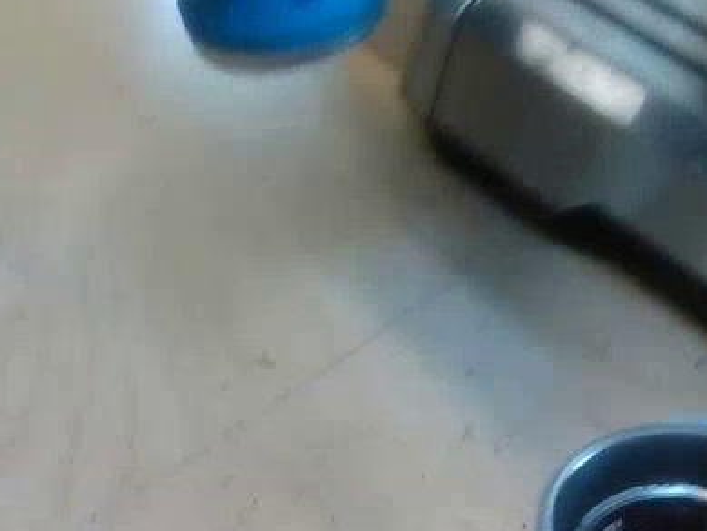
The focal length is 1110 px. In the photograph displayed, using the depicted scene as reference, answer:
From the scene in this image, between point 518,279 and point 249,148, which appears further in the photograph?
point 249,148

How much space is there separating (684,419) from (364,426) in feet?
0.278

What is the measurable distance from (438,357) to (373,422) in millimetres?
30

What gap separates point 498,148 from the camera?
0.341 meters

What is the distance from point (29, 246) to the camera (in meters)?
0.341

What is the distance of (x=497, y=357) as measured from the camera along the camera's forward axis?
31.2 centimetres

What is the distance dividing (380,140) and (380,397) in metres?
0.110

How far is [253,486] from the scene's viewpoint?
281 mm

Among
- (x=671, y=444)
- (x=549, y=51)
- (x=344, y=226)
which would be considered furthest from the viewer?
(x=344, y=226)

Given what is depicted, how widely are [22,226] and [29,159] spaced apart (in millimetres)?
33

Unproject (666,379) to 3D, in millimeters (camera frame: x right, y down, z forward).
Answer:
(85, 31, 308)

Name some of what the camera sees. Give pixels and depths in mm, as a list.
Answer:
- metal holder [564,504]: 251 mm

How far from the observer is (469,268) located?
33.7 cm

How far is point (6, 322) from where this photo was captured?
1.047 ft

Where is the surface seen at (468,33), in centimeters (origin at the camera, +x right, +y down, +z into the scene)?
(3.4, -6.9, 33.7)

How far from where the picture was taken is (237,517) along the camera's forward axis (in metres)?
0.275

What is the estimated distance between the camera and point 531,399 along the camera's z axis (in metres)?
0.303

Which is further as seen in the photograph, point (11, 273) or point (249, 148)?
point (249, 148)
